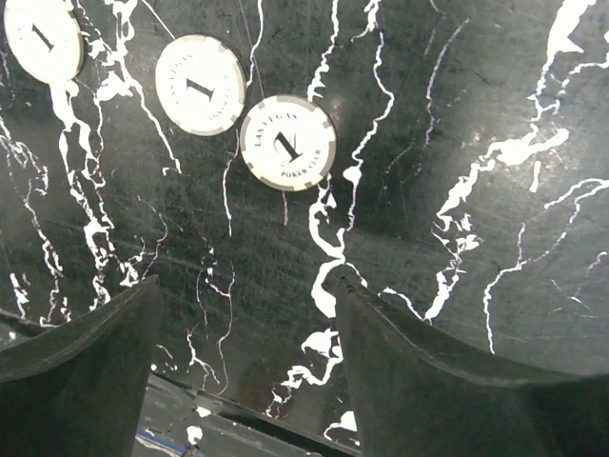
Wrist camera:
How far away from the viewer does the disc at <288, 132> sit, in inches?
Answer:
6
